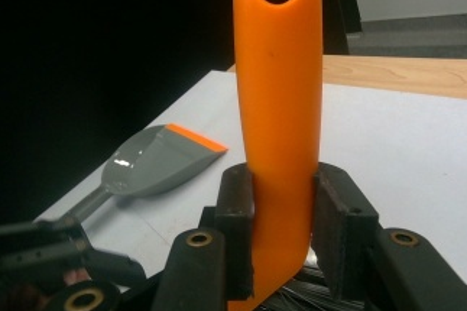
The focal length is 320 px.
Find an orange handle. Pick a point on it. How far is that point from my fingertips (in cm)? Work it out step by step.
Where the fingertips would meet: at (278, 190), depth: about 11.2 cm
Orange handle: at (278, 29), depth: about 7.9 cm
Forward = object depth - fingertip depth = 7.9 - 11.2 = -3.3 cm
Right of the fingertips: about -0.3 cm
Down from the fingertips: about -4.2 cm
Straight-line distance = sqrt(forward^2 + right^2 + down^2) = sqrt((-3.3)^2 + (-0.3)^2 + (-4.2)^2) = 5.3 cm
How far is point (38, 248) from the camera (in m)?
0.19
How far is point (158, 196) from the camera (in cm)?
42.3
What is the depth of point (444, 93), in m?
0.36
